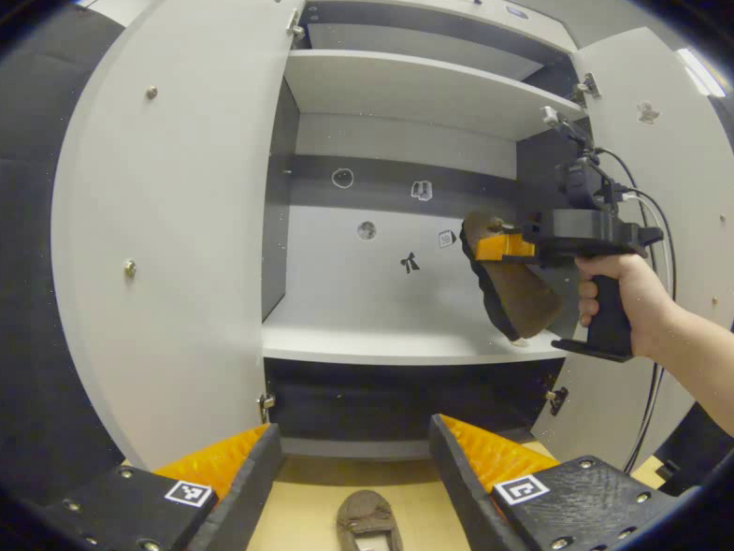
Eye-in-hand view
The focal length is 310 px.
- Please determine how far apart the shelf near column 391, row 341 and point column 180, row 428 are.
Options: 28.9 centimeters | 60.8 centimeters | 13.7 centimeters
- 28.9 centimeters
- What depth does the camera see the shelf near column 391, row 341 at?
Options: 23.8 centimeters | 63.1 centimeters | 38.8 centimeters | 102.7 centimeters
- 38.8 centimeters
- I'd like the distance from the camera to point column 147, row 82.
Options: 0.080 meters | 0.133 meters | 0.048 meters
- 0.080 meters
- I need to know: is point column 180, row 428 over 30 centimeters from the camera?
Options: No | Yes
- No
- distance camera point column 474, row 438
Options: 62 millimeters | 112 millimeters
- 112 millimeters
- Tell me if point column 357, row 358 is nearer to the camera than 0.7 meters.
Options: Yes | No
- Yes
